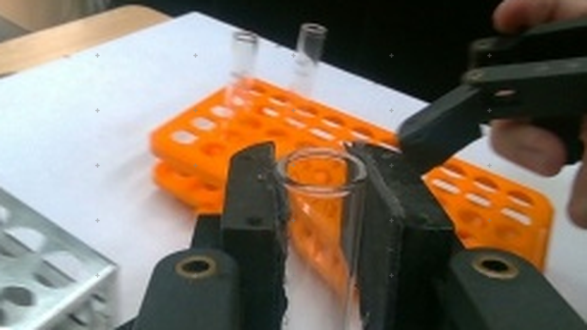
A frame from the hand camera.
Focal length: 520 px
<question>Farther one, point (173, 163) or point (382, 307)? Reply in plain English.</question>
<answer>Farther: point (173, 163)</answer>
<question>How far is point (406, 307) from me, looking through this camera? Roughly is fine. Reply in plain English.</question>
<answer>0.08 metres from the camera.</answer>
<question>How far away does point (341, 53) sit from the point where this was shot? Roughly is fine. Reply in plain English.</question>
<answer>Maybe 1.27 metres.</answer>
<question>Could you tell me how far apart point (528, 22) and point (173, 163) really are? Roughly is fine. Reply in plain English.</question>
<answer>My estimate is 0.21 metres.</answer>
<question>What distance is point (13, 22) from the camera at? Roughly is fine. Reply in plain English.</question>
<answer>It's roughly 2.04 metres from the lens.</answer>
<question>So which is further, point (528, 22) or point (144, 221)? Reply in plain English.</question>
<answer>Point (144, 221) sits farther back.</answer>
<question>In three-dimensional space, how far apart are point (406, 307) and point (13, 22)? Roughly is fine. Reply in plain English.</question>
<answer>About 2.34 metres, straight-line.</answer>
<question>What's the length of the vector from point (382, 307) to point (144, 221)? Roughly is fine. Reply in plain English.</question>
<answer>About 0.28 metres, straight-line.</answer>
